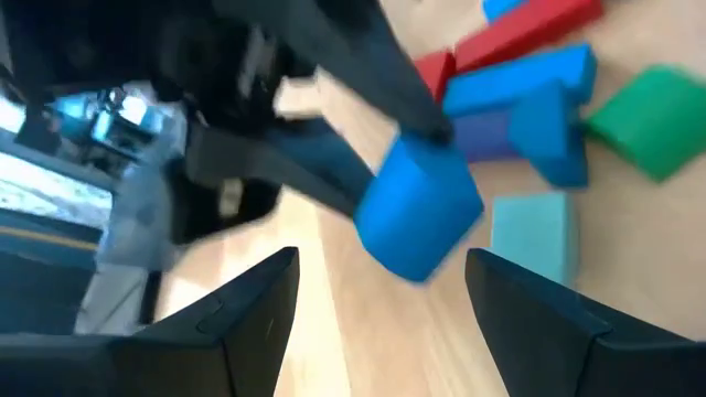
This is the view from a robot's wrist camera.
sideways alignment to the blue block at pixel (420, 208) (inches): 0.3 right
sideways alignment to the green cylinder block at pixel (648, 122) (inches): 3.8 right
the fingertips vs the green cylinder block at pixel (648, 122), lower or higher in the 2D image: lower
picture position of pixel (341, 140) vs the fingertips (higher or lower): higher
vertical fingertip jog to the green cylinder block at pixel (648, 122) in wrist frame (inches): 1.5 up
